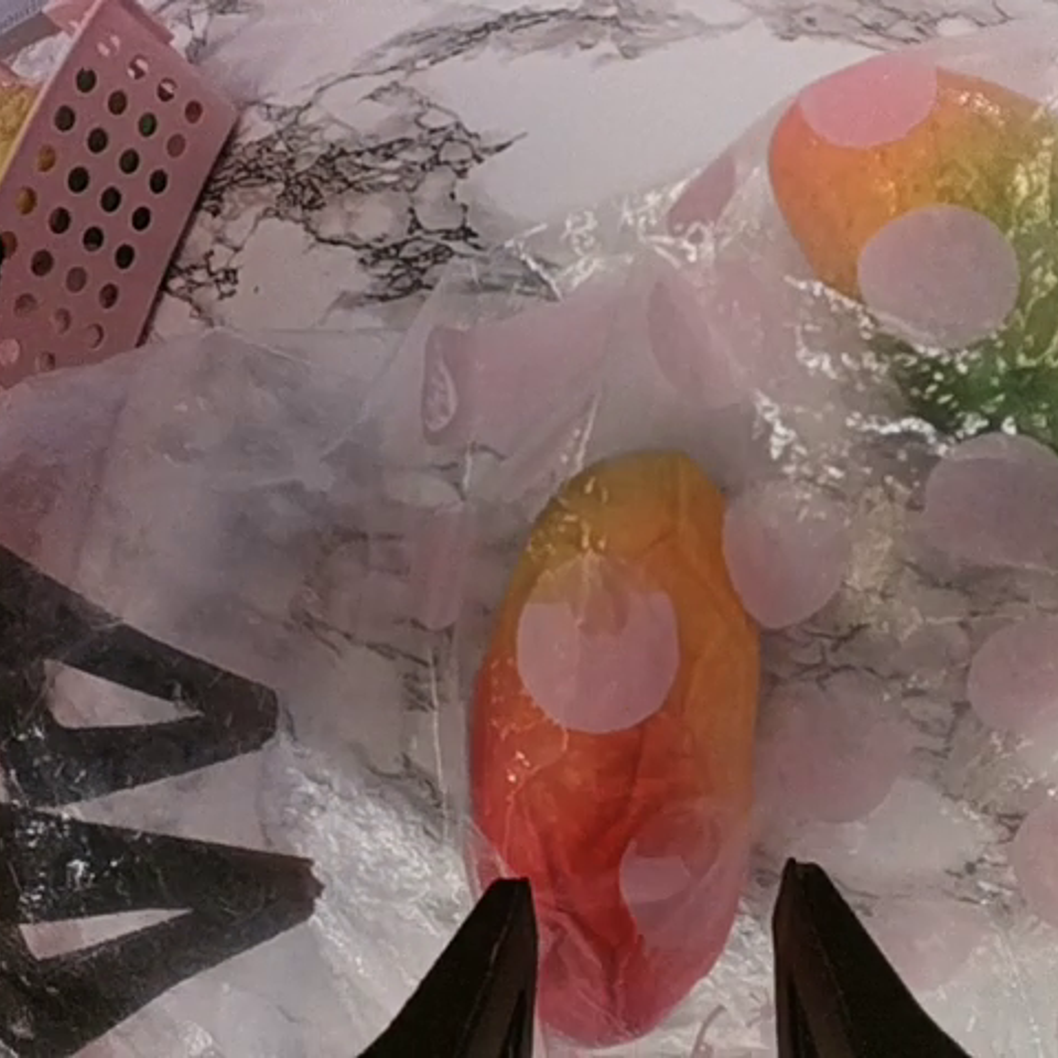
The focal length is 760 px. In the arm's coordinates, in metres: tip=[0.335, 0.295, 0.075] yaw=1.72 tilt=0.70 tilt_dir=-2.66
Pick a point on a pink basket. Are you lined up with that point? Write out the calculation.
Pink basket: at (122, 137)
Going straight down, the gripper lands at: (686, 865)
Gap right in the picture ≈ -0.184 m
Gap up in the picture ≈ 0.197 m
Picture right, in the arm's axes = (cos(yaw), sin(yaw)) = (cos(1.72), sin(1.72)) = (-0.149, 0.989)
Picture up, in the arm's axes = (-sin(yaw), cos(yaw)) = (-0.989, -0.149)
Move = gap right × picture right + gap up × picture up = -0.184 × (-0.149, 0.989) + 0.197 × (-0.989, -0.149) = (-0.167, -0.211) m
Target = tip + move = (0.335, 0.295) + (-0.167, -0.211) = (0.168, 0.084) m
Length of the move = √((-0.167)² + (-0.211)²) = 0.269 m
Lined up (within 0.02 m)? 0.269 ≥ 0.02, so no
